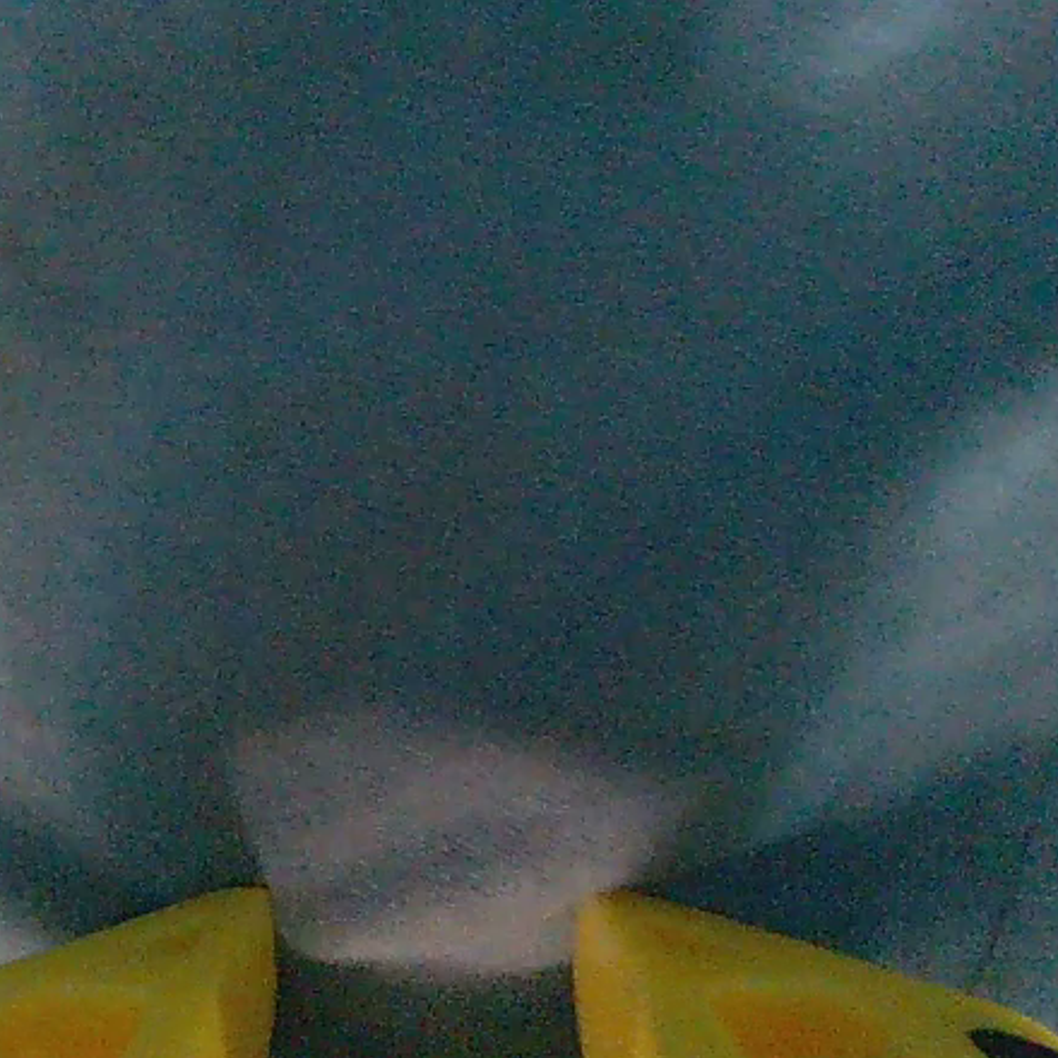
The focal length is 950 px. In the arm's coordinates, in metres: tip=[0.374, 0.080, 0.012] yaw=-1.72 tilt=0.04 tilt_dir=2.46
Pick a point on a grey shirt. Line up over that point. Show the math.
Grey shirt: pixel (407, 359)
Going straight down, the gripper lands at: (424, 921)
Error right in the picture: about -0.001 m
Error up in the picture: about 0.058 m
Picture right, in the arm's axes = (cos(yaw), sin(yaw)) = (cos(-1.72), sin(-1.72)) = (-0.149, -0.989)
Picture up, in the arm's axes = (-sin(yaw), cos(yaw)) = (0.989, -0.149)
Move = error right * picture right + error up * picture up = -0.001 * (-0.149, -0.989) + 0.058 * (0.989, -0.149) = (0.058, -0.008) m
New position = tip + move = (0.374, 0.080) + (0.058, -0.008) = (0.432, 0.072) m
Distance to move = sqrt(0.058^2 + (-0.008)^2) = 0.059 m
Lined up before moving (within 0.02 m)? 0.059 >= 0.02, so no
